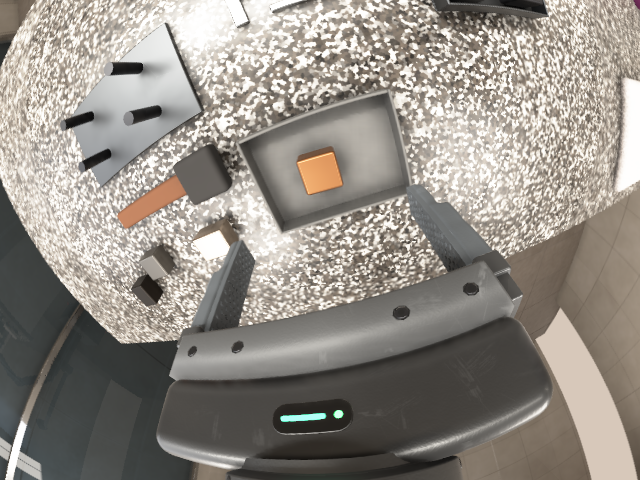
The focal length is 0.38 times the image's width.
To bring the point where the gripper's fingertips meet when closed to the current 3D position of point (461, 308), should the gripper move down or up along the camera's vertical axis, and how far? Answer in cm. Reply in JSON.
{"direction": "down", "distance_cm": 2.6}

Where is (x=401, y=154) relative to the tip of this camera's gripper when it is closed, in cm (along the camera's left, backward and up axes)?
(-7.8, -6.7, 7.6)

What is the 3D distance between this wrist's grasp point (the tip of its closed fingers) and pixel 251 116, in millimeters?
149

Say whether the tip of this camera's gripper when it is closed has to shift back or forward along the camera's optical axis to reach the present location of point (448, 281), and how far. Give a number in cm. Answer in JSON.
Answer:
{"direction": "back", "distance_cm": 9.3}

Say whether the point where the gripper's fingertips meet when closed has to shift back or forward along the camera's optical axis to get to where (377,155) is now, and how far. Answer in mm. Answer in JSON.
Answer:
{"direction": "forward", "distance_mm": 84}

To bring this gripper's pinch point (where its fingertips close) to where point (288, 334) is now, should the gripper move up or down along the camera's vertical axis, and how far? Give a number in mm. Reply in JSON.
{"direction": "down", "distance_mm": 37}

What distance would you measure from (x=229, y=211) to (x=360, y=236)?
164 mm

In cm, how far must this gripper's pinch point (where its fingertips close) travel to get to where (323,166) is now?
8.8

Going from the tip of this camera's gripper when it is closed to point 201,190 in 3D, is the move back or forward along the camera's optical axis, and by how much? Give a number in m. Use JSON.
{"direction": "forward", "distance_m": 0.068}

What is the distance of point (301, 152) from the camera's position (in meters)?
0.236

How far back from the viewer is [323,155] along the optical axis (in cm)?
21.3

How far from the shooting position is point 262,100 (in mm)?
206

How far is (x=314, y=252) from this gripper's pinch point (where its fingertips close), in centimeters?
16.0

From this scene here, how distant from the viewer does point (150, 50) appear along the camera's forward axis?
15.2 cm

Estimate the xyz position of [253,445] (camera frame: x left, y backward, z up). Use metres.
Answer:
(0.015, -0.040, -0.048)

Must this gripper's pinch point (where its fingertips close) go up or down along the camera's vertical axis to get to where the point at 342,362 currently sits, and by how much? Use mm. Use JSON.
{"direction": "down", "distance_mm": 39}

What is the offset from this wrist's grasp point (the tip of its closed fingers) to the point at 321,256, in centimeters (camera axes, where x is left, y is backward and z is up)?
(0.1, -16.1, -3.0)

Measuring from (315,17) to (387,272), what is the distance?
1.069ft

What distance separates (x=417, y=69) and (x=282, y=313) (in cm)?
38.5

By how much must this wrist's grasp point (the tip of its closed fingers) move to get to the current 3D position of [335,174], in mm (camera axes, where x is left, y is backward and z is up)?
(-11, -69, 53)
